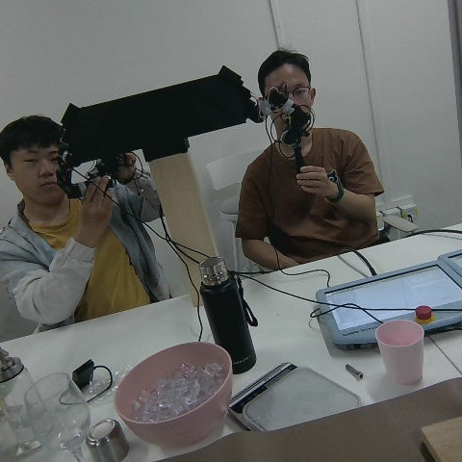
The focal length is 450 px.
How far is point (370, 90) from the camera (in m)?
2.35
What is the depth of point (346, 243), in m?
1.58
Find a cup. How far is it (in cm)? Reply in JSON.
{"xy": [398, 336], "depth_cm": 75.9}
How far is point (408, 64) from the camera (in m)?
2.34
